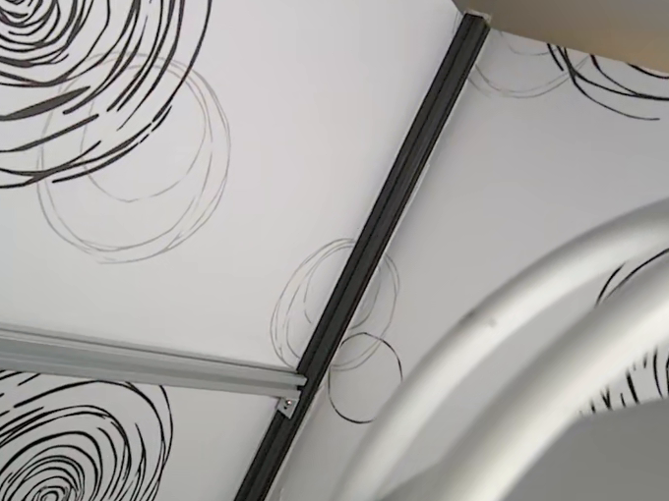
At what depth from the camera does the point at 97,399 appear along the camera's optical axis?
2.282 feet

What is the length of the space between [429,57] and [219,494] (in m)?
0.624

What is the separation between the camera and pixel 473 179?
2.844 feet

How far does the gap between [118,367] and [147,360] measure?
3.3 cm

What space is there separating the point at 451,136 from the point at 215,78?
0.374 meters

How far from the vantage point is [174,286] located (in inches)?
27.87

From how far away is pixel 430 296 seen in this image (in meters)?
0.862

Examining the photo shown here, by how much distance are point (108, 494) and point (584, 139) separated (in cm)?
68.8

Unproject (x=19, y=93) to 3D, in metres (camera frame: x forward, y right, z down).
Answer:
(0.519, -0.250, -0.114)

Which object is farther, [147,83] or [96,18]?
[147,83]

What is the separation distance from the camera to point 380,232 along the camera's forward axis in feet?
2.964

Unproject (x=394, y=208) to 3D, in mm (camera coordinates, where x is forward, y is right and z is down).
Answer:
(901, 79, -50)

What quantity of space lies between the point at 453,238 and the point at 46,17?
0.537m

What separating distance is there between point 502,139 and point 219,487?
58.1cm

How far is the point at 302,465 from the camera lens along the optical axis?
917 mm

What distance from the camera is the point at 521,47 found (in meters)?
0.870

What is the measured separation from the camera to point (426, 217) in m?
0.891

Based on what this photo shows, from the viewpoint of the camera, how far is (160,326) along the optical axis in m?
0.714

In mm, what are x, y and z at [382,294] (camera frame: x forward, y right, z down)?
(904, 64, 59)
